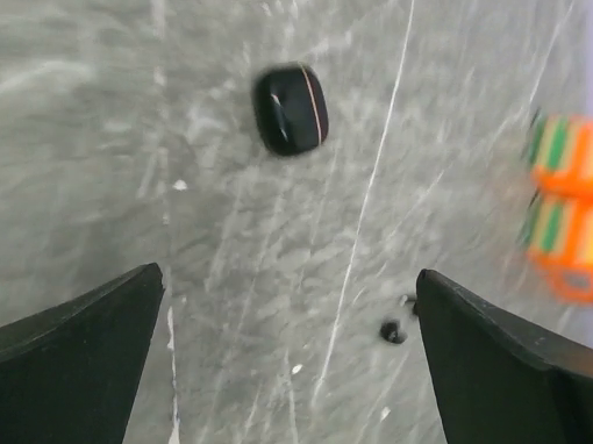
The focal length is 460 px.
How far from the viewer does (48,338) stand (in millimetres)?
87

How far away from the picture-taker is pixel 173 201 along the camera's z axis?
242mm

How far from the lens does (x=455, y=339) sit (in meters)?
0.109

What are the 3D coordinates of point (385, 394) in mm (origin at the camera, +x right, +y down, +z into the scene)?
(71, 137, 358)

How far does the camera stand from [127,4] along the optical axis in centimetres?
22.2

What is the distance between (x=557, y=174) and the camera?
49.1 cm

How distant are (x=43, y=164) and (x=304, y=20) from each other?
18.1cm

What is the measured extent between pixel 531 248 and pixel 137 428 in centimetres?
44.7

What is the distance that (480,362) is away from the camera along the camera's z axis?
94 millimetres

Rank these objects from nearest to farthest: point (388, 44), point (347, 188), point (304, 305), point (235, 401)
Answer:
point (235, 401)
point (304, 305)
point (347, 188)
point (388, 44)

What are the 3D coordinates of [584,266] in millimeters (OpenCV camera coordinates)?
(309, 48, 479)

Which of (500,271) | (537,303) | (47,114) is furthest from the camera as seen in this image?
(537,303)

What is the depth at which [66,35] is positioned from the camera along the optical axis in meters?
0.206

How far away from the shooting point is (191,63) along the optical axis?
245 millimetres

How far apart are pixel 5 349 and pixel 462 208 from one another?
0.398 meters

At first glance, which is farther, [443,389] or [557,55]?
[557,55]

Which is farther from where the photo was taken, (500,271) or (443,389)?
(500,271)

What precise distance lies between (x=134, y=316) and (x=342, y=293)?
0.211m

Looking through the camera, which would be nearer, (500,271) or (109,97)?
(109,97)

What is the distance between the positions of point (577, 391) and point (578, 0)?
0.693 m

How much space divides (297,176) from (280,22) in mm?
95

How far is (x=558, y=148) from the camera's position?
49.9 cm

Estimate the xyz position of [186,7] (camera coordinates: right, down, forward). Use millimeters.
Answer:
(-58, -114, 242)
